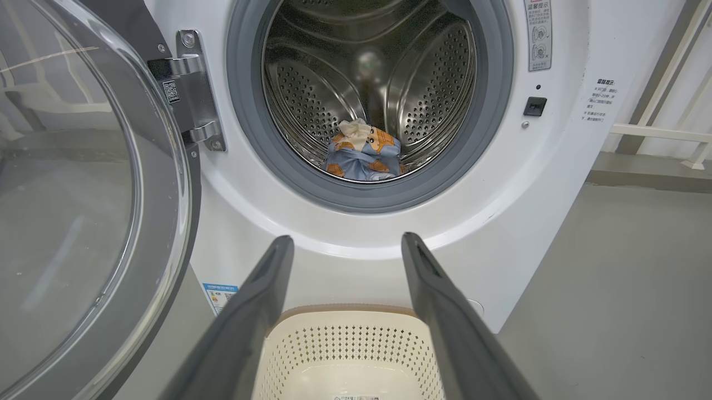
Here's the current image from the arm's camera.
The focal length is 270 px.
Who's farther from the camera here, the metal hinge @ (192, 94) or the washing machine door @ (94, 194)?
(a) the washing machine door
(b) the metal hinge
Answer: (b)
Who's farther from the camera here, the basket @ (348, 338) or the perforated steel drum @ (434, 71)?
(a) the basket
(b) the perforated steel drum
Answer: (b)
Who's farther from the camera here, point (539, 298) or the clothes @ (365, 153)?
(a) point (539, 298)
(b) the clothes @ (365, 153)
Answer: (a)
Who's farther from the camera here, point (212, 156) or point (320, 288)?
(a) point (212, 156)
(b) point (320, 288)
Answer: (b)
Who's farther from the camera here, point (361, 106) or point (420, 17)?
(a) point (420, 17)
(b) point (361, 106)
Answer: (b)
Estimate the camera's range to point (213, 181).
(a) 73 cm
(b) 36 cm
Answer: (b)
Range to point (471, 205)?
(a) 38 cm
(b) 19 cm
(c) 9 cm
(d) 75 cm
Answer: (a)
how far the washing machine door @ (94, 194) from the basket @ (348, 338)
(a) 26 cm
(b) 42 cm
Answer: (b)
